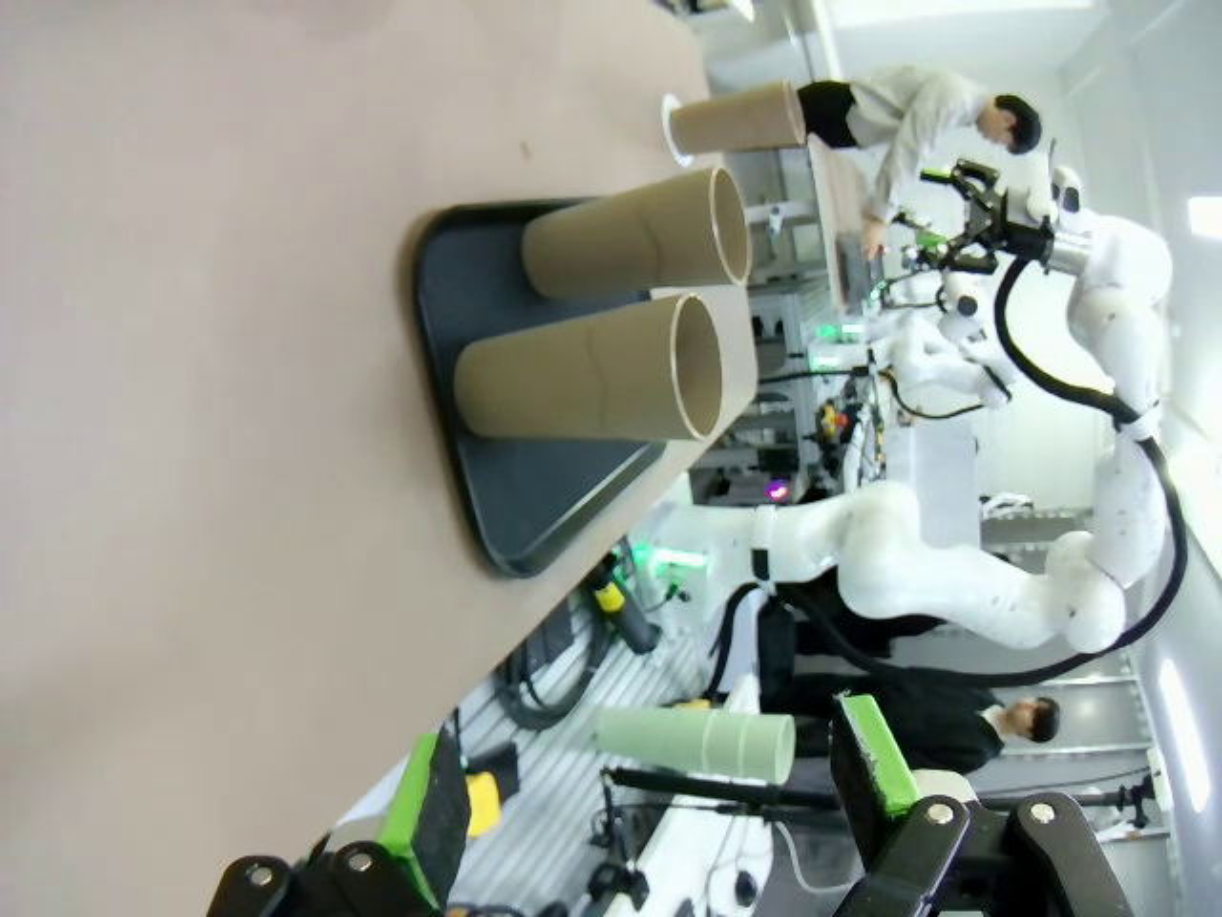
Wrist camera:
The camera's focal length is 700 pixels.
**How wide must the gripper open to fit around the cup @ <676, 230>? Use a full sentence.**
For the cup @ <676, 230>, the width is 7.1 cm.

**length the cup @ <676, 230> please
Use a full sentence.**
In real life, the cup @ <676, 230> is about 16.8 cm long.

**Given the black tray and the cup @ <676, 230>, return the one closer to the camera. Use a full sentence.**
In the depth comparison of the black tray and the cup @ <676, 230>, the closer one is the cup.

**Roughly how far is the black tray @ <531, 491> from the cup @ <676, 230> in the actual scene? Use a full sentence.**
In the real scene, the black tray @ <531, 491> and the cup @ <676, 230> are separated by 21.6 cm, point to point.

